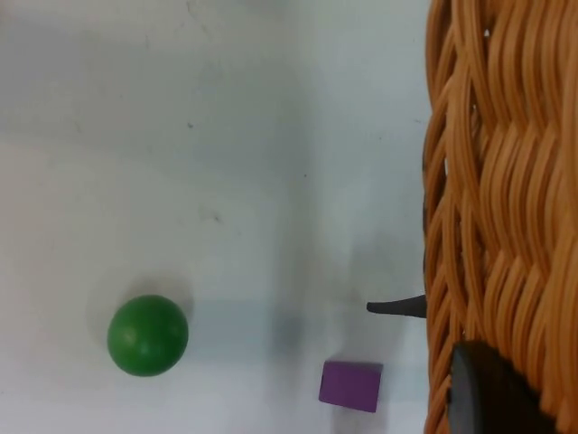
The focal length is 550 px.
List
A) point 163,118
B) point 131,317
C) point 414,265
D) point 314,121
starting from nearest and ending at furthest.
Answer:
point 131,317, point 163,118, point 314,121, point 414,265

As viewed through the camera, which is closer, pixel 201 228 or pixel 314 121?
pixel 201 228

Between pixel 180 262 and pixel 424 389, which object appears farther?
pixel 424 389

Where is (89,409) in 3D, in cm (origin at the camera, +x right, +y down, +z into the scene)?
(-11.3, 10.2, 31.2)

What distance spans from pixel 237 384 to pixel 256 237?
0.10 metres

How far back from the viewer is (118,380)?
32.1 cm

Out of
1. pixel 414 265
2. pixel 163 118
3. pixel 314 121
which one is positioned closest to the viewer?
pixel 163 118

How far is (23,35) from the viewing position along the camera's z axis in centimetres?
29.2

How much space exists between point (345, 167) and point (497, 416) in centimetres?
33.2

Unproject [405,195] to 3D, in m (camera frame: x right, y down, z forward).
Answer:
(0.089, -0.025, 0.438)

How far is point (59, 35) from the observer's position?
0.30m

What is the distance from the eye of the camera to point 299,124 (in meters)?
0.38

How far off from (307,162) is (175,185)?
3.87 inches

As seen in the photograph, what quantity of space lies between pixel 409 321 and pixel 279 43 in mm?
235

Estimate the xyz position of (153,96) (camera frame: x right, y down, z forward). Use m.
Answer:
(-0.082, -0.077, 0.329)

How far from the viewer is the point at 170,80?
335 mm

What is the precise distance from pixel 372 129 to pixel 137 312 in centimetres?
22.3

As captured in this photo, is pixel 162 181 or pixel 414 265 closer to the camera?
pixel 162 181

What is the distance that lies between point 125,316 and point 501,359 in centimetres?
23.2

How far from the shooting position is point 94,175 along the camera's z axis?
1.023 ft

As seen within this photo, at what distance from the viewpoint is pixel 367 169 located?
1.368 ft

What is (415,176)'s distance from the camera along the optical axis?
44.5 centimetres

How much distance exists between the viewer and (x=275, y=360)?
37.7 centimetres
